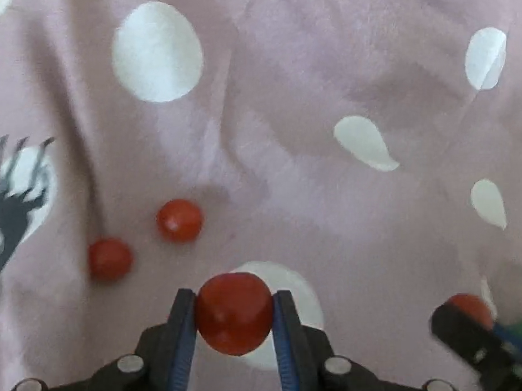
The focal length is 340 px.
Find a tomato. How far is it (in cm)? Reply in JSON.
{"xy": [235, 304], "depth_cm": 10.8}
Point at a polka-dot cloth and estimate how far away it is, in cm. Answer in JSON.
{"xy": [395, 112], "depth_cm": 29.5}
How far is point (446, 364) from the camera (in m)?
0.192
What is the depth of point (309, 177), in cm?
25.0
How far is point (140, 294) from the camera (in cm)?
19.2
